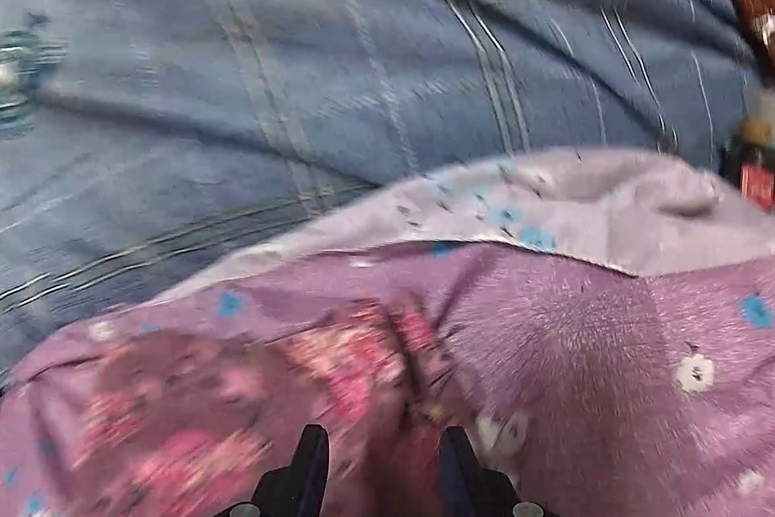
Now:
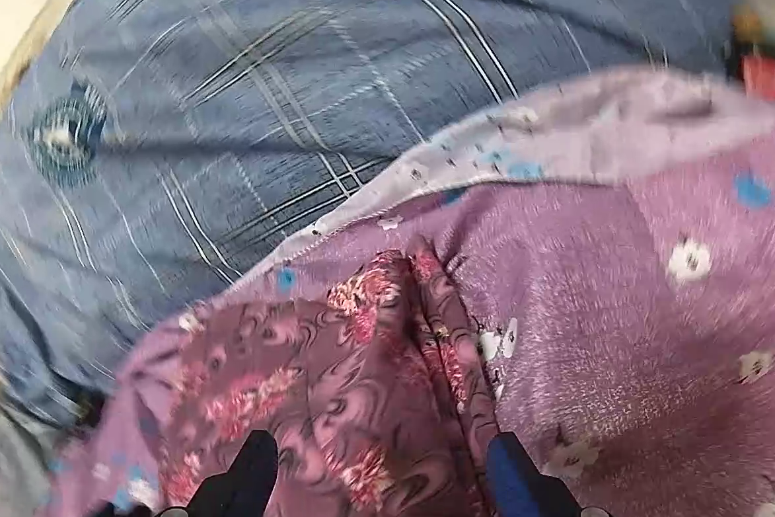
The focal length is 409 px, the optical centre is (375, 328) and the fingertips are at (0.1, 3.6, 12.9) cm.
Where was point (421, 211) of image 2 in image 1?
[401, 255]
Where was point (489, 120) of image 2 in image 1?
[500, 172]
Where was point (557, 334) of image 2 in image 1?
[564, 436]
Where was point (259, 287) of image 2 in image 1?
[193, 306]
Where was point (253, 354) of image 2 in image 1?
[196, 405]
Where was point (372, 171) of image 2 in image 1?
[351, 196]
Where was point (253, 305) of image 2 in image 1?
[198, 338]
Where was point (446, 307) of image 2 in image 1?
[441, 386]
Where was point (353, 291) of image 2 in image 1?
[332, 351]
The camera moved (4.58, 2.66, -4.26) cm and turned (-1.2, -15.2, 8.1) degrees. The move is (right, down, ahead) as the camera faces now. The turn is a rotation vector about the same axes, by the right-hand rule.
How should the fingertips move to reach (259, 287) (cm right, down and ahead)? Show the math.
In image 1: (193, 306)
Lens distortion: too large to triangulate
Depth: about 35.8 cm
Right of the camera: about -10.5 cm
Down from the camera: about -3.7 cm
From the fingertips = (right, down, depth) - fingertips = (-10.5, -3.7, 35.8) - (0.1, 3.6, 12.9) = (-10.6, -7.3, 22.9) cm
Would the fingertips close on that exact spot? no
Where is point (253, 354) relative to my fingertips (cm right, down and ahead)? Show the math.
In image 1: (196, 405)
Lens distortion: too large to triangulate
Depth: about 26.7 cm
Right of the camera: about -8.2 cm
Down from the camera: about 1.8 cm
From the fingertips = (right, down, depth) - fingertips = (-8.2, 1.8, 26.7) - (0.1, 3.6, 12.9) = (-8.3, -1.8, 13.8) cm
Would the fingertips close on that exact spot? no
